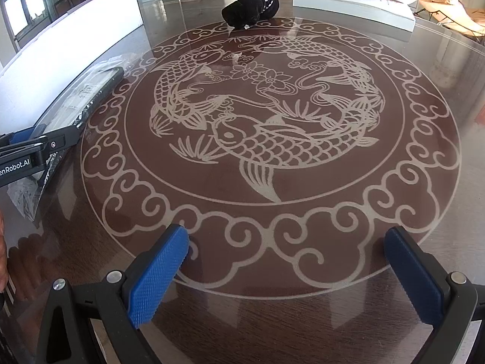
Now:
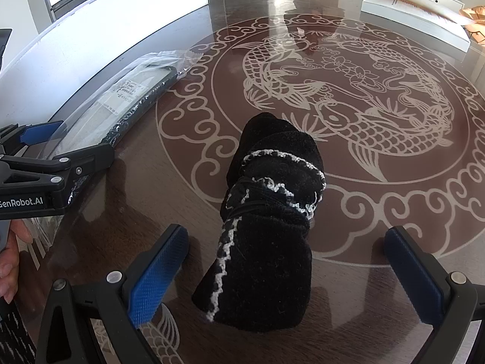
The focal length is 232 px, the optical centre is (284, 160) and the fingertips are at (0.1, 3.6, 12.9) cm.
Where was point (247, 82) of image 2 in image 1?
[154, 108]
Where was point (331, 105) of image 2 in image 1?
[229, 120]
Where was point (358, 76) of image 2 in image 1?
[267, 81]
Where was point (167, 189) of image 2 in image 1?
[86, 225]
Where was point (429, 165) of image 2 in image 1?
[341, 173]
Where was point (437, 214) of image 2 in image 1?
[346, 233]
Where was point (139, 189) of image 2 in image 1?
[68, 226]
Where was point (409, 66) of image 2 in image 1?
[334, 57]
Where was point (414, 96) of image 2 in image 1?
[332, 91]
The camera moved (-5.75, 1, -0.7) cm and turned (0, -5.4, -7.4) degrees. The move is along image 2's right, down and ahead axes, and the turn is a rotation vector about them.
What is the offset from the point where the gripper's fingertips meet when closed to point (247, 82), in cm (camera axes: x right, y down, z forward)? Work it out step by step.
In image 1: (154, 108)
Lens distortion: too large to triangulate
Depth by eye ≈ 19.4 cm
Right of the camera ≈ -3.2 cm
Down from the camera ≈ -6.8 cm
Offset = (right, down, depth) - fingertips = (-3.2, -6.8, 19.4) - (0.1, 3.6, 12.9) = (-3.3, -10.4, 6.5) cm
Would the fingertips close on that exact spot? no
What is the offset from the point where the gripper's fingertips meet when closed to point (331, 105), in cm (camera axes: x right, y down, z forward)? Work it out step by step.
In image 1: (229, 120)
Lens distortion: small
With the camera's turn undone = (229, 120) rotated by (0, 5.4, 7.4) degrees = (257, 115)
Shift in x = 257 - 331 = -74 px
Pixels from centre = 257 - 284 = -27 px
Depth = (focal length · move right - pixels from centre · move ahead) / shift = (232 · (-5.75) - (-27) · (-0.7)) / (-74) = (-1334 - 18.9) / (-74) = -1352.9 / (-74) = 18.3 cm
Right of the camera ≈ 3.8 cm
Down from the camera ≈ -4.5 cm
Offset = (right, down, depth) - fingertips = (3.8, -4.5, 18.3) - (0.1, 3.6, 12.9) = (3.7, -8.1, 5.4) cm
Would the fingertips close on that exact spot? no
